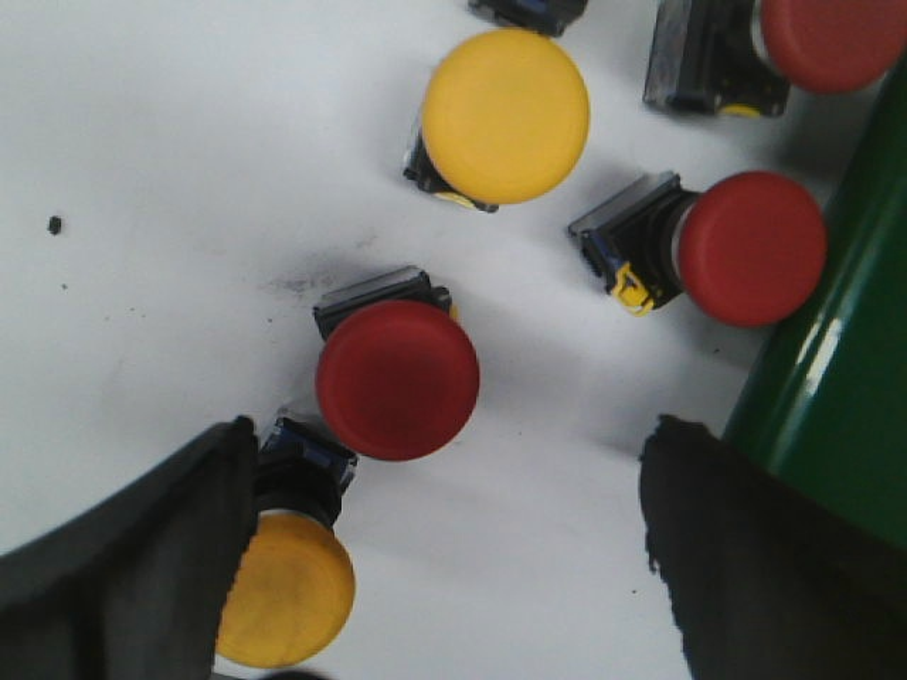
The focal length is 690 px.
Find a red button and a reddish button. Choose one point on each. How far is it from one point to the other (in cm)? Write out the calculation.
Red button: pixel (398, 367), depth ≈ 15.9 cm
Reddish button: pixel (832, 46), depth ≈ 16.3 cm
Offset across the image ≈ 12.6 cm
Depth offset = 16.3 - 15.9 = 0.4 cm
Straight-line distance = √(offset across the image² + depth offset²) = √(12.6² + 0.4²) = 12.6 cm
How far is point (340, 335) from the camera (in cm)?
15.8
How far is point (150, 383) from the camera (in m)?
0.226
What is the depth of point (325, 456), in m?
0.210
